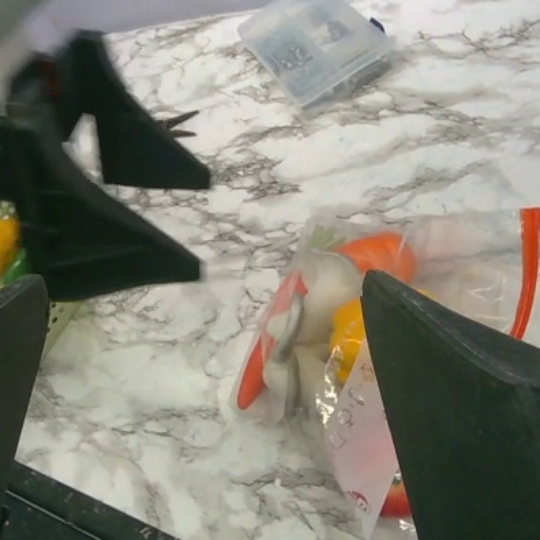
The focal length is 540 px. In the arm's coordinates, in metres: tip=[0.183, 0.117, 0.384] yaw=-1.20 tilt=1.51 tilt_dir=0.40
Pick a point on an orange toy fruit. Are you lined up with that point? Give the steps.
Orange toy fruit: pixel (386, 252)
Spot straight below the gripper: (411, 489)
Gap right in the picture ~ 0.027 m (as if seen from straight overhead; perspective puts the point's pixel left of the landing spot)
Gap up in the picture ~ 0.171 m
Picture right, in the arm's axes = (cos(yaw), sin(yaw)) = (cos(-1.20), sin(-1.20)) = (0.362, -0.932)
Picture up, in the arm's axes = (-sin(yaw), cos(yaw)) = (0.932, 0.362)
Move = gap right * picture right + gap up * picture up = 0.027 * (0.362, -0.932) + 0.171 * (0.932, 0.362) = (0.169, 0.037) m
Goal = tip + move = (0.183, 0.117) + (0.169, 0.037) = (0.352, 0.154) m
Distance to move = sqrt(0.169**2 + 0.037**2) = 0.173 m
Lined up (within 0.02 m)? 0.173 >= 0.02, so no
